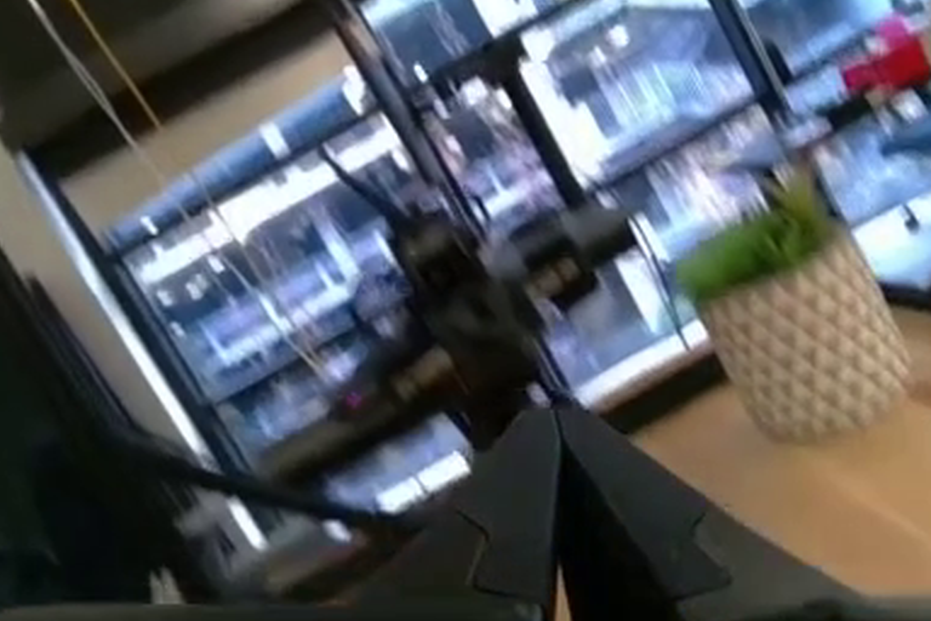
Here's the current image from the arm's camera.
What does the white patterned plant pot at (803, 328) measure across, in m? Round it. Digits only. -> 0.12
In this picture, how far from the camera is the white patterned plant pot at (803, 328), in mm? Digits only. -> 571
